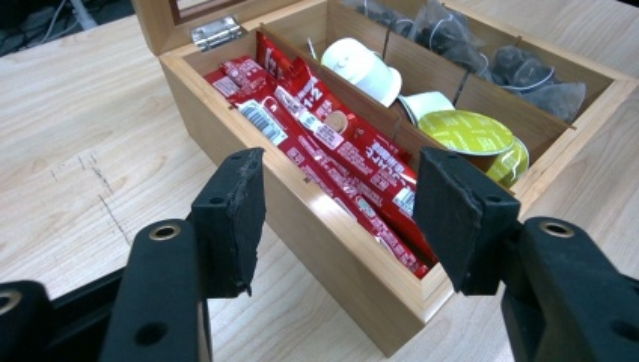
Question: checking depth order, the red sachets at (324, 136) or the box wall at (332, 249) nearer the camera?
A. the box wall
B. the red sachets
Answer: A

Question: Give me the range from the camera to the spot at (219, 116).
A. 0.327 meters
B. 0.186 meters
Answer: B

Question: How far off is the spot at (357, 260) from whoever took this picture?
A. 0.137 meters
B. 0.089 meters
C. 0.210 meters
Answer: A

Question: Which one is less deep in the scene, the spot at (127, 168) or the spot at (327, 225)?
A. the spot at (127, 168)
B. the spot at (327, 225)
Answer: B

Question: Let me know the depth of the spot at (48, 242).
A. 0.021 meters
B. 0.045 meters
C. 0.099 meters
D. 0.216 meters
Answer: D

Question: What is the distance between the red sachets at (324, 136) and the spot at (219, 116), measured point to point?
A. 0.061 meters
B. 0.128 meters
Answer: A

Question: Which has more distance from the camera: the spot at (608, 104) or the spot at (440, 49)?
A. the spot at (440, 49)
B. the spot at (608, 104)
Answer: A

